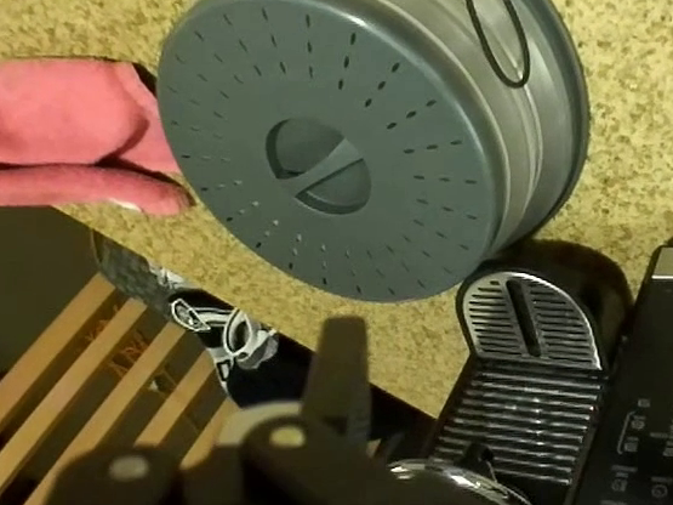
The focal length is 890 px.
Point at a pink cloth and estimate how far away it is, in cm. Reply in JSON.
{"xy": [52, 130], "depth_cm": 63.2}
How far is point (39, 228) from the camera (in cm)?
257.1
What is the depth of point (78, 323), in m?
1.188
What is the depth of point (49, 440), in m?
1.148
